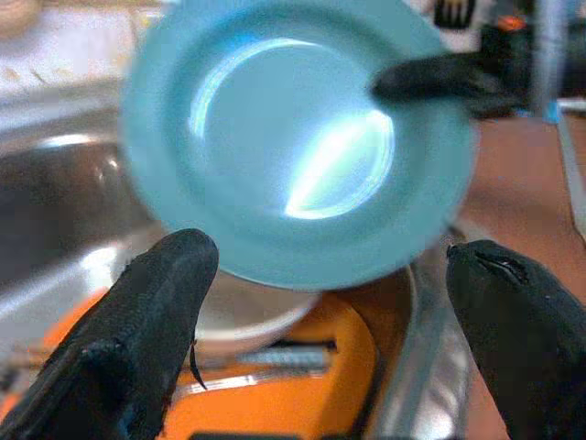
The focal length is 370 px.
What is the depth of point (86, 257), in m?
0.413
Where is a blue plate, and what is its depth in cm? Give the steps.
Pixel: (294, 137)
Endpoints: (123, 145), (472, 145)
Size in pixels = 472 − 123 = 349 px
Physical size ≈ 21.2 cm
Distance from the camera = focal length × physical size / size in pixels = 370 × 21.2 / 349 = 22.5 cm
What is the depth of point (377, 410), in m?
0.165
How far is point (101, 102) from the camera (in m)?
0.444
